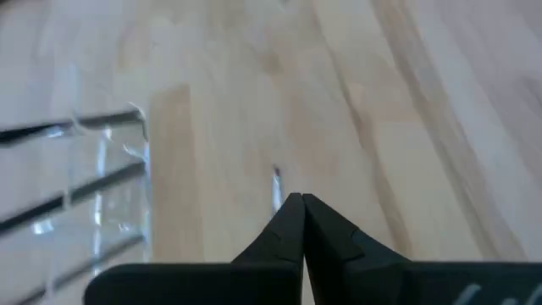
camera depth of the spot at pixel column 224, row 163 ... 22.9cm.
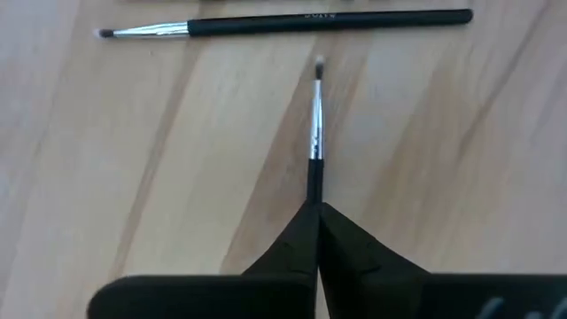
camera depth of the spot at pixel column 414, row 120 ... 11.6cm.
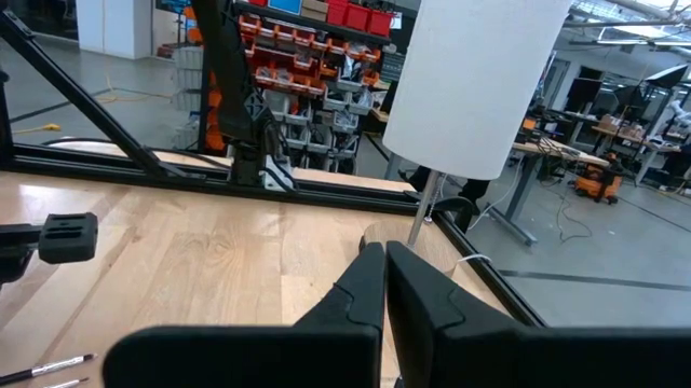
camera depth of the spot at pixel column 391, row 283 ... 8.7cm.
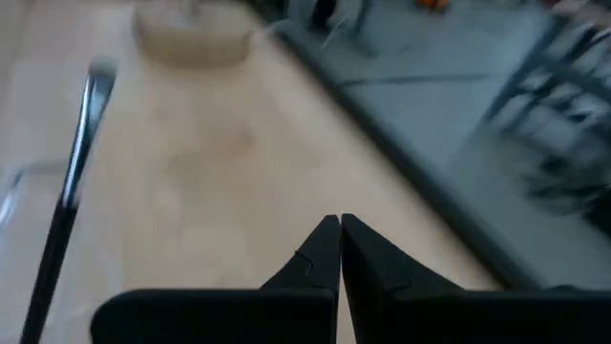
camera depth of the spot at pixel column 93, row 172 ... 23.2cm.
